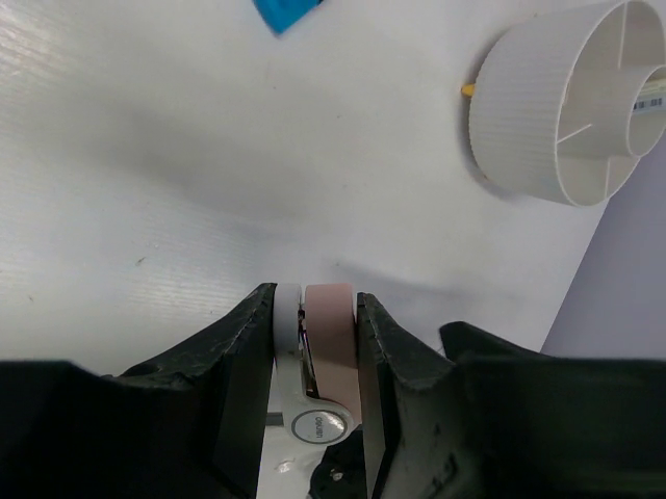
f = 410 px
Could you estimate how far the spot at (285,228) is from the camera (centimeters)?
29.3cm
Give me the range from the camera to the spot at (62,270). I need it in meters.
0.225m
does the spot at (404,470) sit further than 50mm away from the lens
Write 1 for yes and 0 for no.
1
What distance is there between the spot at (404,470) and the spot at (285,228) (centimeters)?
23.8cm
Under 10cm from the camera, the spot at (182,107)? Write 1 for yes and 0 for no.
0
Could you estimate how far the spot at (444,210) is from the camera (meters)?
0.377m
